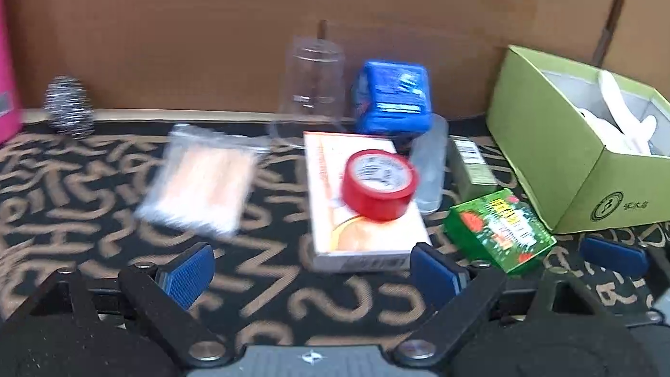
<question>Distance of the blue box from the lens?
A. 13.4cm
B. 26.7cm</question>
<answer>B. 26.7cm</answer>
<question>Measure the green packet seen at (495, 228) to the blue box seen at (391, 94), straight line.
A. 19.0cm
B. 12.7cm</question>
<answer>B. 12.7cm</answer>
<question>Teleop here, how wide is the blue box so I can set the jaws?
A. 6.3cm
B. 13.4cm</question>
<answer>A. 6.3cm</answer>
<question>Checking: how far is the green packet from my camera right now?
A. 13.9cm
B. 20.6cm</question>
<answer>B. 20.6cm</answer>
